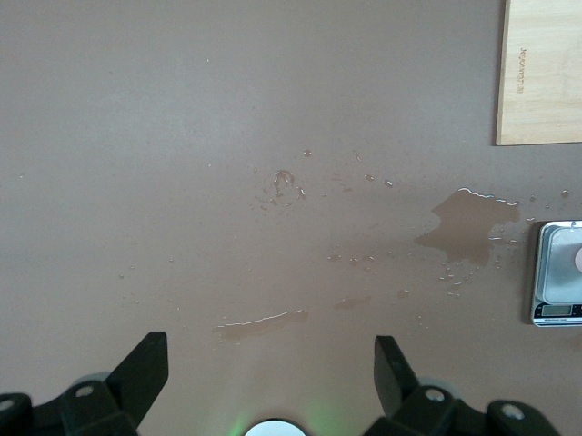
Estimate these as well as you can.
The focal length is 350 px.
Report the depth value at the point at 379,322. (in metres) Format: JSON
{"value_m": 0.685}
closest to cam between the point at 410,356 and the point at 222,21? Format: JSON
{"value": "point at 222,21"}
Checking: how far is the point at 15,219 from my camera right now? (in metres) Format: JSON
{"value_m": 0.649}
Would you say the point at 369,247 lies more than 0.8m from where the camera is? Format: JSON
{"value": false}
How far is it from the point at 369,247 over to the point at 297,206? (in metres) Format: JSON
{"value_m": 0.154}
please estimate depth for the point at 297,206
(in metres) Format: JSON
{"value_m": 0.639}
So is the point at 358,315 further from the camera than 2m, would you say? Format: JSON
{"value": false}
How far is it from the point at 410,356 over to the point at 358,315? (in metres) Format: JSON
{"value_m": 0.139}
